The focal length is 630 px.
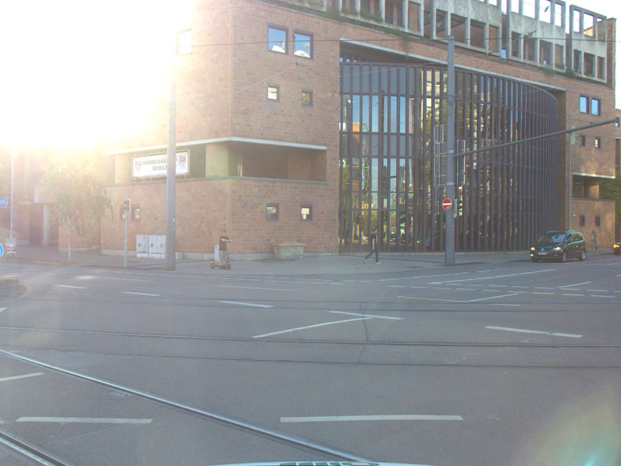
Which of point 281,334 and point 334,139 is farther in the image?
point 334,139

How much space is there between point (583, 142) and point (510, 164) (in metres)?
15.0

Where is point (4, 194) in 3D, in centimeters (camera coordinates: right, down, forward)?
(-1974, -238, 4001)

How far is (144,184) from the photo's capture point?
129ft

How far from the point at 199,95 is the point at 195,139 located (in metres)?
2.38

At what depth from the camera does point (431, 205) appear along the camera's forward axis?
4093 cm

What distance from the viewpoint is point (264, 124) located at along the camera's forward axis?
36.0 metres

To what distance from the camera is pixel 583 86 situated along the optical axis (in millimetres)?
54811

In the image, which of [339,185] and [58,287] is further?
[339,185]

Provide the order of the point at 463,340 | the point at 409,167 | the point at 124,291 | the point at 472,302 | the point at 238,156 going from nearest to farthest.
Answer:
the point at 463,340 < the point at 472,302 < the point at 124,291 < the point at 238,156 < the point at 409,167

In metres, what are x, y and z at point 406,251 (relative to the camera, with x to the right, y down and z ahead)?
(6.19, 1.13, 40.45)

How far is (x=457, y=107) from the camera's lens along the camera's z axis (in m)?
41.6

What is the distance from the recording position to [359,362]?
7475 mm

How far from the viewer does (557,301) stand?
13.9 metres

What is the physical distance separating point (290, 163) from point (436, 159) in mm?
9725

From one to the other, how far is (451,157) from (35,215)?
128 feet

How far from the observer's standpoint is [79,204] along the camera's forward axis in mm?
33876

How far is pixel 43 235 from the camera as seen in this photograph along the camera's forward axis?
55789 millimetres

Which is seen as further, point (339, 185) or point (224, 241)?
point (339, 185)

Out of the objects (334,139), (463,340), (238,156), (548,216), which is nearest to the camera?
(463,340)

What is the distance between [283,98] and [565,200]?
2880cm

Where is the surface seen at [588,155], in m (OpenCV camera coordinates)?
(24.29, -6.41, 55.25)

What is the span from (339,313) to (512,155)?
3604cm
